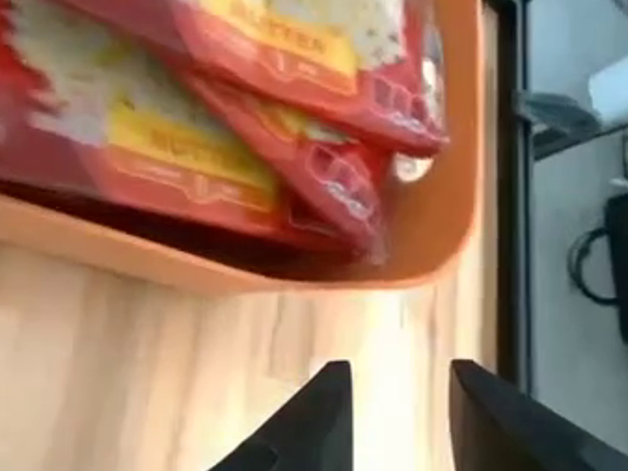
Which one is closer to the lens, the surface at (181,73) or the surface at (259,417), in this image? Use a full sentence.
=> For the surface at (181,73) versus the surface at (259,417), closer to the camera is the surface at (181,73).
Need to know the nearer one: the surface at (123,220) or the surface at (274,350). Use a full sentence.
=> Of the surface at (274,350) and the surface at (123,220), the one nearer the lens is the surface at (123,220).
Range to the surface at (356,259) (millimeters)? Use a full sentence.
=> From where the picture was taken, the surface at (356,259) is about 232 mm away.
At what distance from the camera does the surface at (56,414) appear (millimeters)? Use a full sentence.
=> Looking through the camera, the surface at (56,414) is about 232 mm away.
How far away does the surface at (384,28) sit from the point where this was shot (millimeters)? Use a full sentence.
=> In camera coordinates, the surface at (384,28) has a depth of 228 mm.
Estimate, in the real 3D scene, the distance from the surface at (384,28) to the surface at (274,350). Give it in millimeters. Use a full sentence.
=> The surface at (384,28) and the surface at (274,350) sit about 158 mm from each other.
